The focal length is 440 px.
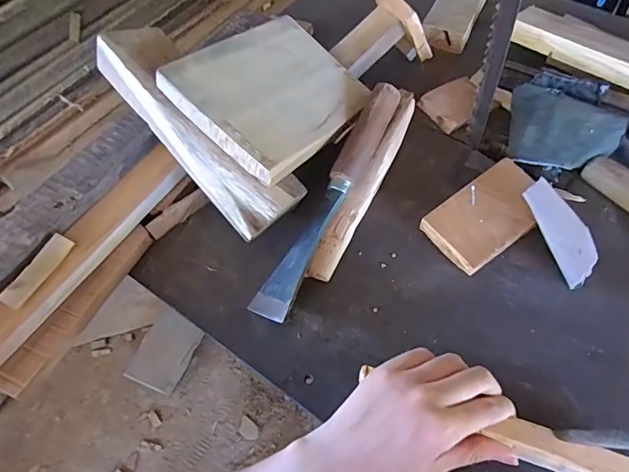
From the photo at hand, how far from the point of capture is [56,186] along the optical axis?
0.429m

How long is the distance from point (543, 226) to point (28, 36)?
1.358m

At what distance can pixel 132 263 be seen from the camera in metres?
0.427

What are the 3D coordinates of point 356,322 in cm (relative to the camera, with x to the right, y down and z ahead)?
(3.7, 7.5, 38.5)

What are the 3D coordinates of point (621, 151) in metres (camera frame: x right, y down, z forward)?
(0.325, -0.090, 0.448)

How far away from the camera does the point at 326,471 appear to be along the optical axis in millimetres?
278

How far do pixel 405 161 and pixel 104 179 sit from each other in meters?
0.303

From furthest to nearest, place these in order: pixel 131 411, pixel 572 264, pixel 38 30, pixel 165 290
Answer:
pixel 38 30 > pixel 131 411 > pixel 165 290 > pixel 572 264

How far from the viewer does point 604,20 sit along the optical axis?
562 mm

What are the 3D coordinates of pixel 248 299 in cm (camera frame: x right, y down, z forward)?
(-5.9, 5.8, 40.6)

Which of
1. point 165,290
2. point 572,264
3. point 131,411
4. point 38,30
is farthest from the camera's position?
point 38,30

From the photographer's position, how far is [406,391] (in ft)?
0.924

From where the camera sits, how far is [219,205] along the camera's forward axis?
0.414m

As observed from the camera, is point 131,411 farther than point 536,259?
Yes

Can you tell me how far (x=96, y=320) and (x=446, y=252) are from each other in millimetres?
1045

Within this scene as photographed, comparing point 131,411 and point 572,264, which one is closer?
point 572,264

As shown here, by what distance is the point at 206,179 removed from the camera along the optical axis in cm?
41.4

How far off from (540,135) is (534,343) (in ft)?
0.701

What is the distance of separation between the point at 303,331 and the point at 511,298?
0.615 feet

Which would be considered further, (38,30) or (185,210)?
(38,30)

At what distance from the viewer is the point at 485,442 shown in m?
0.295

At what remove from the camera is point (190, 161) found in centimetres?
41.7

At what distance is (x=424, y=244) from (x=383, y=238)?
39 mm
